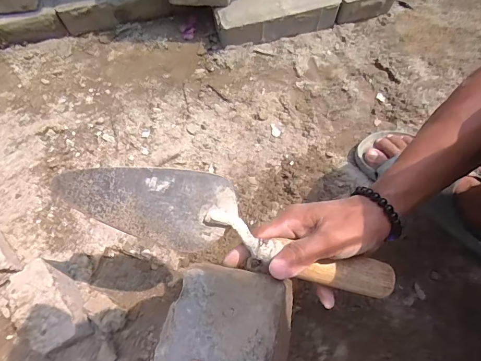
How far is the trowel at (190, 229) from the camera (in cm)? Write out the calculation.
Edges: (54, 177), (394, 279)
Physical size ~ 33.2 cm
Apparent size = sqrt((394 - 54)**2 + (279 - 177)**2) = 355 px
Focal length ~ 350 px
Depth = focal length * physical size / apparent size = 350 * 33.2 / 355 = 32.7 cm
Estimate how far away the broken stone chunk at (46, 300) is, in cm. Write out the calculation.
Edges: (29, 263), (81, 338)
Physical size ~ 11.7 cm
Apparent size = sqrt((81 - 29)**2 + (338 - 263)**2) = 91 px
Depth = focal length * physical size / apparent size = 350 * 11.7 / 91 = 45.0 cm
